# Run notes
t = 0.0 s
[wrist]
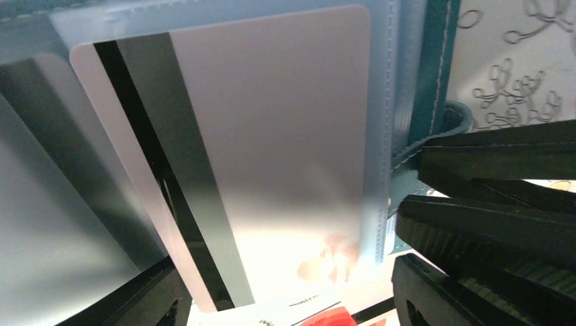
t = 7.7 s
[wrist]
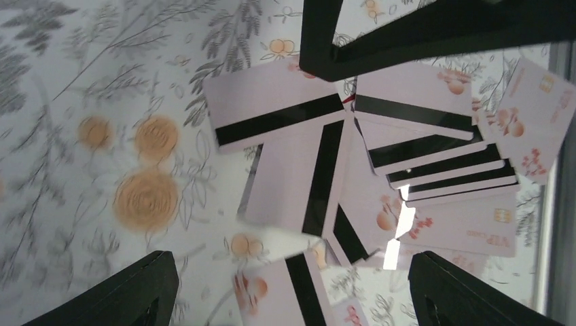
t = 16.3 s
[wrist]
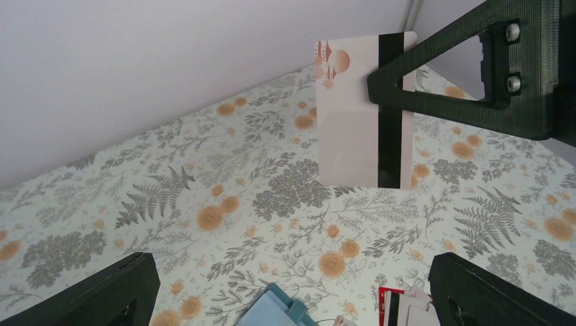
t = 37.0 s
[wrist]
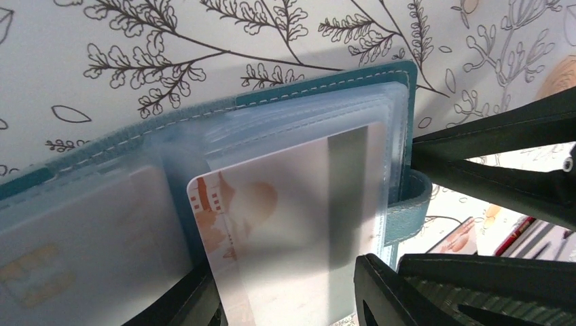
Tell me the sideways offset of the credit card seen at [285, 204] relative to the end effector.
Left 0.1 inches
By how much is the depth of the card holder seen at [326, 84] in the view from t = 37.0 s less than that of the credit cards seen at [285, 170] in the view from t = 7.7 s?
4.0 inches
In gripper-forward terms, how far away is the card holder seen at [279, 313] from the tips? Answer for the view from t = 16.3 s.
About 8.2 inches
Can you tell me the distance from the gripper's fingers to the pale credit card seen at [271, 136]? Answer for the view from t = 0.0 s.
About 2.0 inches
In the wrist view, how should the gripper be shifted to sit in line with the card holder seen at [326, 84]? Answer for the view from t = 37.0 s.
Right 0.4 inches, then up 2.2 inches
